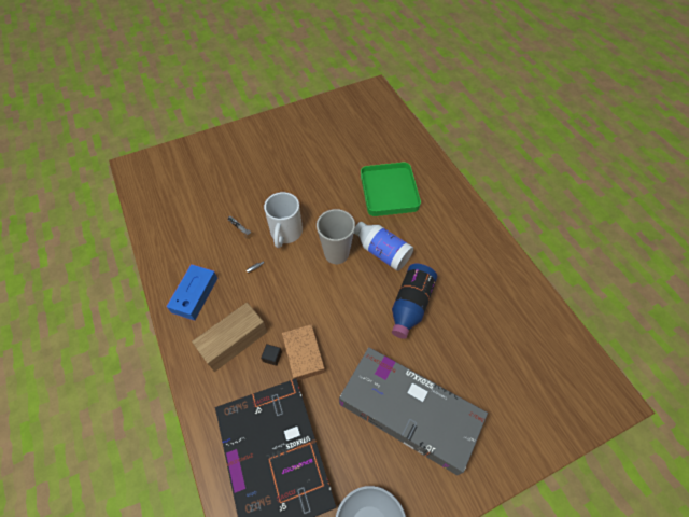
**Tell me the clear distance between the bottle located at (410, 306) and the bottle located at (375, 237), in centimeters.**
about 1.7 centimetres

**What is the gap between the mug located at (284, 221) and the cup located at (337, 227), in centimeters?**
about 5.8 centimetres

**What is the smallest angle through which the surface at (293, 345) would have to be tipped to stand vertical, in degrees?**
about 90 degrees

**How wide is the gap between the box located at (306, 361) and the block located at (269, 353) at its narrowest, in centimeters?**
about 0.9 centimetres

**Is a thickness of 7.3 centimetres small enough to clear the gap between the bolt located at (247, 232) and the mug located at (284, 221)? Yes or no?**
no

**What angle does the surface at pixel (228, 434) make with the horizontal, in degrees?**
about 0 degrees

